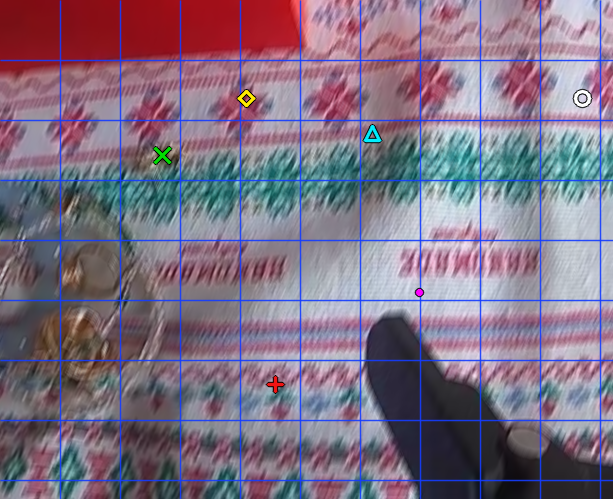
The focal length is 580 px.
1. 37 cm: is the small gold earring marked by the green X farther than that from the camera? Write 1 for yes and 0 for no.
0
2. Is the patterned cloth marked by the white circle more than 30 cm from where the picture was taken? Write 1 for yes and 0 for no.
0
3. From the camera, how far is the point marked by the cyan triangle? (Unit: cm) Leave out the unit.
17
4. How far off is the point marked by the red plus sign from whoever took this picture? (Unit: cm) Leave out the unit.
16
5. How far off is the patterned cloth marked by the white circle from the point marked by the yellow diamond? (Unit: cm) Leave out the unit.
11
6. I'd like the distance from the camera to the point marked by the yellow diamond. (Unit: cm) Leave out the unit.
18
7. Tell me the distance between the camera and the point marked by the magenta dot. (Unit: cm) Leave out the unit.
16
